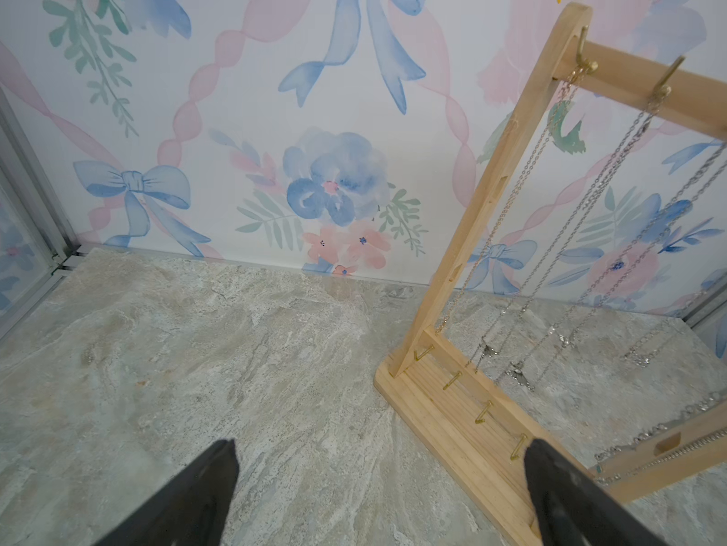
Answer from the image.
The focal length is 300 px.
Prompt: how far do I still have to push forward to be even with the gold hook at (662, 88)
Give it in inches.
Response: Around 6.8 inches.

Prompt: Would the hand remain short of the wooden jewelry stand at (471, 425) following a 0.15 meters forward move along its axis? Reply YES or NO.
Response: YES.

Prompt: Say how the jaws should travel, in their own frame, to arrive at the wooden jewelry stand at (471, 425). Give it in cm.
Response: 11.1 centimeters to the right; 23.5 centimeters down; 19.7 centimeters forward.

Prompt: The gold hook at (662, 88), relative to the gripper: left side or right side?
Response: Right.

